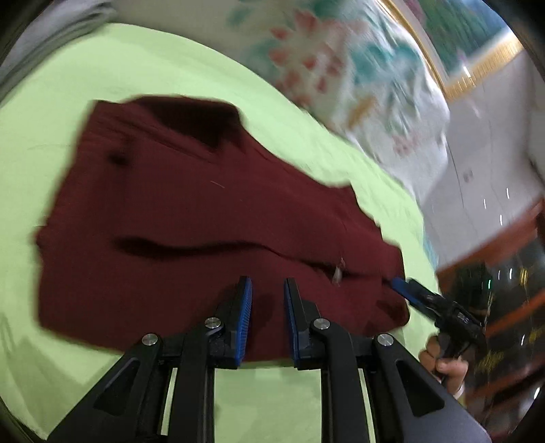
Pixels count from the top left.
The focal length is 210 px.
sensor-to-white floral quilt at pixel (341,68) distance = 13.4 inches.
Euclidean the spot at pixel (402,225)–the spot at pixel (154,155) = 26.0 inches.
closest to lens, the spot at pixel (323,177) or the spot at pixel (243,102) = The spot at pixel (243,102).
